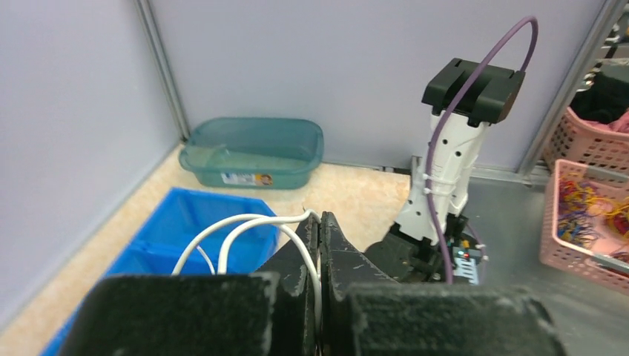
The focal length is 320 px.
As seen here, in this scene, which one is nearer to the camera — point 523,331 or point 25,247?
point 523,331

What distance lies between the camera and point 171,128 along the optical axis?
3.281 ft

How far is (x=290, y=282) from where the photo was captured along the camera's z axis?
0.234 ft

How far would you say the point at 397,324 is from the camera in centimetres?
3.1

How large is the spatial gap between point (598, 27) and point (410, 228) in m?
0.60

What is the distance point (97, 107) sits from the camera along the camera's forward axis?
727 millimetres

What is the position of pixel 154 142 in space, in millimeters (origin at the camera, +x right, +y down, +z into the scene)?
(-483, -105, 933)

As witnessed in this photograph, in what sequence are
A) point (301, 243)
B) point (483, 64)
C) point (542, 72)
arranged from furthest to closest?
point (542, 72)
point (483, 64)
point (301, 243)

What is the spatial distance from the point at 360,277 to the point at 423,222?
38.1cm

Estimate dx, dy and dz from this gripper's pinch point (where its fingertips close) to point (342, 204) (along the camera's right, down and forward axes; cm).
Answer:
(5.6, 4.6, 65.3)

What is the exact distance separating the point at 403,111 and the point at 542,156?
17.53 inches

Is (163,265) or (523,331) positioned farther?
(163,265)

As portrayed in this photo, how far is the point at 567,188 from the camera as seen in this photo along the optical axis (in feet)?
2.38

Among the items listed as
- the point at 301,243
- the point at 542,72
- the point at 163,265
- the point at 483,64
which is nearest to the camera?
the point at 301,243

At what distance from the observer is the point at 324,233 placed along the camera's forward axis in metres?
0.11

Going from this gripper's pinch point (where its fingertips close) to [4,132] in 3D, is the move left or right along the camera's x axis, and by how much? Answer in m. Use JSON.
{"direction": "left", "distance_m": 0.552}

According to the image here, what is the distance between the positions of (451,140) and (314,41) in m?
0.52

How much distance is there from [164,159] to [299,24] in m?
0.56

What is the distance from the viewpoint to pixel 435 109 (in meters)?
0.40

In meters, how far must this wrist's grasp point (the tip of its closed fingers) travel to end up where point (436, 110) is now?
0.31

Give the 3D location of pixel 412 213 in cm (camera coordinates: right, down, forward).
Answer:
(12.7, 4.9, 43.9)

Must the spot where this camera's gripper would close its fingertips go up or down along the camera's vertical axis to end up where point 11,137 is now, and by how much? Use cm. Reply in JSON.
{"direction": "up", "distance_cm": 9.2}

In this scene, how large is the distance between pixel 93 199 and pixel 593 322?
1065 millimetres

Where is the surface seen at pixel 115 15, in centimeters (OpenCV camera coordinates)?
(-47.4, -37.8, 73.5)

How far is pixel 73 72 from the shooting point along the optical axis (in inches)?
26.00

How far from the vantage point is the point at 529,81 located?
73.1 centimetres

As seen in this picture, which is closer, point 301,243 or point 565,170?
point 301,243
